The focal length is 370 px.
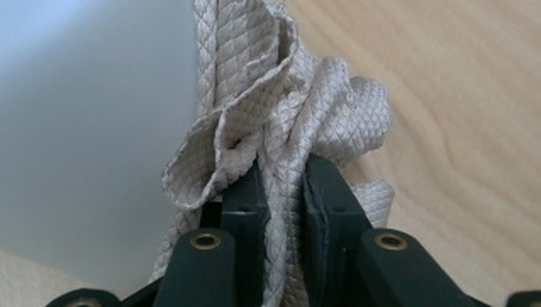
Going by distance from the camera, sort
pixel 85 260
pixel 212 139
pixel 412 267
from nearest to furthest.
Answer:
pixel 412 267 → pixel 212 139 → pixel 85 260

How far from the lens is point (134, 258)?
11.5 cm

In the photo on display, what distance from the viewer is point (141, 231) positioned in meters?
0.117

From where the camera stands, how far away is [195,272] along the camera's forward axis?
60 mm

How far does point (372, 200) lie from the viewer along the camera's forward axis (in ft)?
0.335

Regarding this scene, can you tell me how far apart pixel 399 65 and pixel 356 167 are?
0.062 metres

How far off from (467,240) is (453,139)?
0.147 ft

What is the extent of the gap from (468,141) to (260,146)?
115 mm

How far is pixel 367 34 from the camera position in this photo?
20.1cm

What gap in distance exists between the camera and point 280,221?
8.6cm

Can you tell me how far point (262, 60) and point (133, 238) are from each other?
0.071m

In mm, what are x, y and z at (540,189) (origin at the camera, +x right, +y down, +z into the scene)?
(108, 14, 155)

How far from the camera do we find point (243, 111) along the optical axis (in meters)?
0.085

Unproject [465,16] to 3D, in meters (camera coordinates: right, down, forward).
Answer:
(0.102, -0.072, 0.201)

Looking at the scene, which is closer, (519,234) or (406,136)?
(519,234)

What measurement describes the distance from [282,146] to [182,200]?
0.029 meters

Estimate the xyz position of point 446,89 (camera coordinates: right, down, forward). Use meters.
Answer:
(0.083, -0.030, 0.181)

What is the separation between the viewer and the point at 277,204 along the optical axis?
88mm

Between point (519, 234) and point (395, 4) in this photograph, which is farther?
point (395, 4)

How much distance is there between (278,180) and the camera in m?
0.091

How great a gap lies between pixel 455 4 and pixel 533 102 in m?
0.068

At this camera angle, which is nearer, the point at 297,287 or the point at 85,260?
the point at 297,287

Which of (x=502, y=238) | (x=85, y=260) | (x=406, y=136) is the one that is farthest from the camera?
(x=406, y=136)
